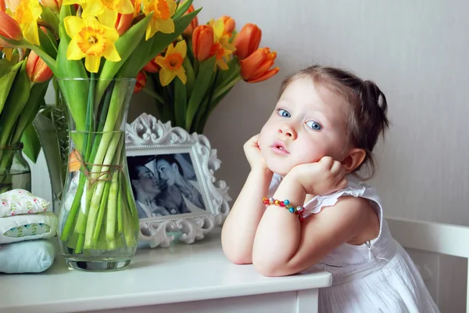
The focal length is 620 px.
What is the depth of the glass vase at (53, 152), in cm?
111.7
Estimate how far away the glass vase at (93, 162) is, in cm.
87.5
